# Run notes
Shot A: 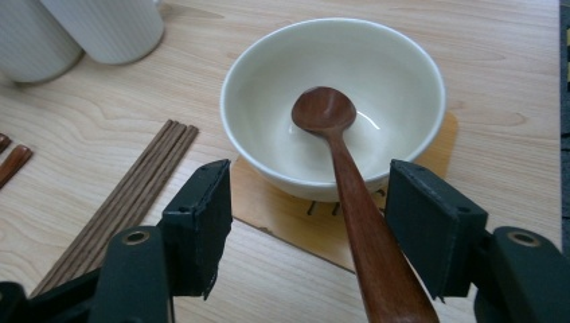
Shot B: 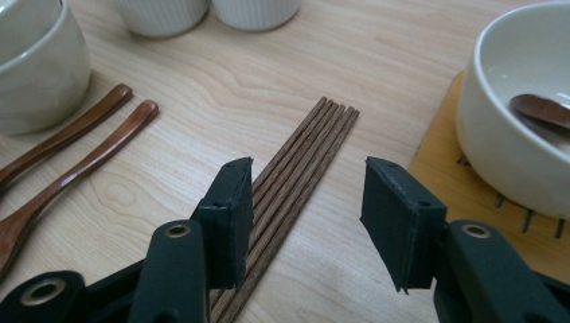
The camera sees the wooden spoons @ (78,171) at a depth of 0.192 meters.
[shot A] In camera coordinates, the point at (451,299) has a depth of 0.162 meters.
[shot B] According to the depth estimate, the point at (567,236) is 0.157 meters from the camera.
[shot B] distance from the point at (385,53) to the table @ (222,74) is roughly 0.139 meters
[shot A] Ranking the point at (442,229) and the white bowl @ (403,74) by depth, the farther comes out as the white bowl @ (403,74).
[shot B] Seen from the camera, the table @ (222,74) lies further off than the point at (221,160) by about 0.046 meters.
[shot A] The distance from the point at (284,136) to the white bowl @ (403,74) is 0.091 meters.
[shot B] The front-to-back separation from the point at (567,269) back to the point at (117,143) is 0.058 meters.
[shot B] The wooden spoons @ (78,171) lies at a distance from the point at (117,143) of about 0.030 meters.
